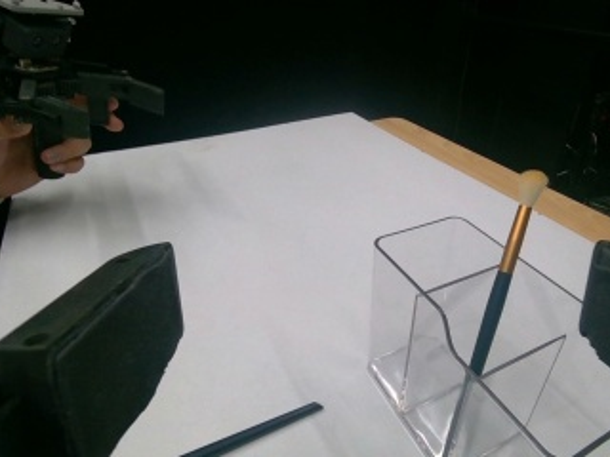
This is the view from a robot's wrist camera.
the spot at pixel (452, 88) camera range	145.7 cm
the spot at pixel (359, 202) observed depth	46.2 cm
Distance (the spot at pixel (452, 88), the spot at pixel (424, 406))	146.2 cm
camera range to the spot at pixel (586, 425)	18.3 cm
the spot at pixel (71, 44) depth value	102.8 cm
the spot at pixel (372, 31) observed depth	132.1 cm
